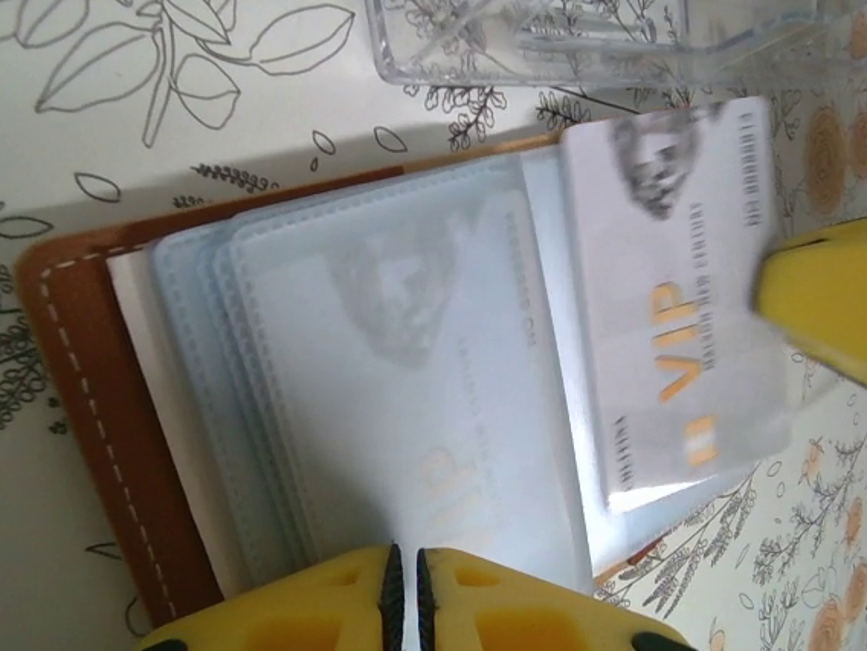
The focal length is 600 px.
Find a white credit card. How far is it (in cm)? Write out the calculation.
Location: (683, 326)
Endpoints: (662, 113), (701, 480)
Apparent size = √((701 − 662)² + (480 − 113)²) = 369 px
Physical size ≈ 8.5 cm
Depth = focal length × physical size ÷ apparent size = 600 × 8.5 ÷ 369 = 13.8 cm
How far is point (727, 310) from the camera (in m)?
0.138
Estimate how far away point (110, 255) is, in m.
0.073
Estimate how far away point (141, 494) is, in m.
0.077
